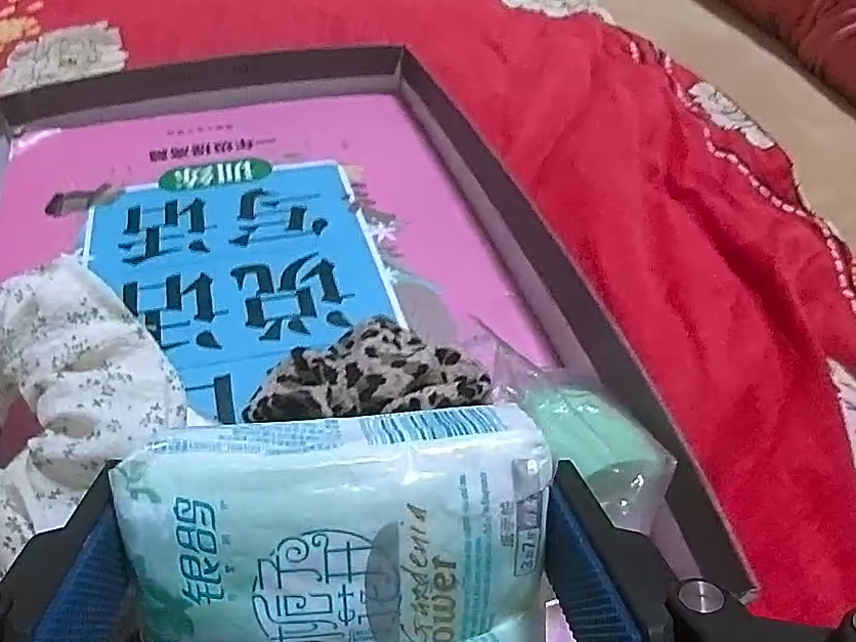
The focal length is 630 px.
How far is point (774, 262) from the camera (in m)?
0.22
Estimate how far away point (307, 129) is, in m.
0.31
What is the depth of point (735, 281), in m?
0.23
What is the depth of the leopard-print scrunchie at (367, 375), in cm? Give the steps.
Real span ≈ 5.8 cm
Opposite edges: (266, 375), (472, 357)
Span in pixels = √((472 - 266)² + (375 - 357)²) = 207 px
Depth = focal length · real span / span in pixels = 630 · 5.8 / 207 = 17.7 cm
